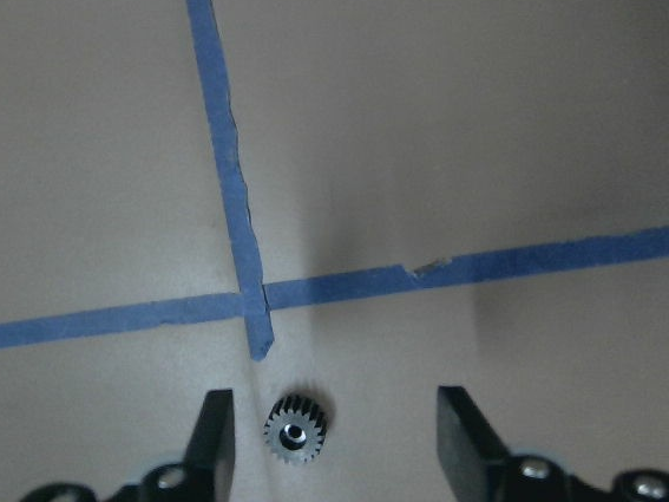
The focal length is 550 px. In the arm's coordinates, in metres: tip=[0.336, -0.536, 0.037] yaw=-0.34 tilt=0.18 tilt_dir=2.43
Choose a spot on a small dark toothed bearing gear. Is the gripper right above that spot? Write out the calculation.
Small dark toothed bearing gear: at (295, 425)
Where the gripper would land: (345, 372)
Gap right in the image ≈ -0.018 m
Gap up in the image ≈ -0.020 m
Image right, in the arm's axes = (cos(yaw), sin(yaw)) = (cos(-0.34), sin(-0.34)) = (0.943, -0.333)
Image up, in the arm's axes = (-sin(yaw), cos(yaw)) = (0.333, 0.943)
Move = gap right * image right + gap up * image up = -0.018 * (0.943, -0.333) + (-0.020) * (0.333, 0.943) = (-0.024, -0.013) m
Goal = tip + move = (0.336, -0.536) + (-0.024, -0.013) = (0.312, -0.549) m
Length of the move = sqrt((-0.024)^2 + (-0.013)^2) = 0.027 m
Lined up (within 0.02 m)? 0.027 >= 0.02, so no
